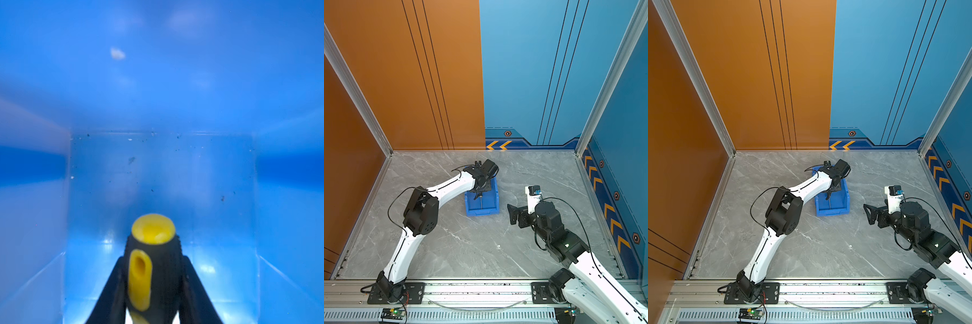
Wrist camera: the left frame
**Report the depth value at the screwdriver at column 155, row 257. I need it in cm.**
7.0 cm

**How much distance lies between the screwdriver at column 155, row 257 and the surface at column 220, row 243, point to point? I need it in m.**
0.072 m

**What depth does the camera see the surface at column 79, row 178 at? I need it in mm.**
126 mm

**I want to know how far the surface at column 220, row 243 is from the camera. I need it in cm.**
12.7 cm

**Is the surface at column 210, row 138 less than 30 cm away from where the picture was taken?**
yep

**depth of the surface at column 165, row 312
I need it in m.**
0.066 m

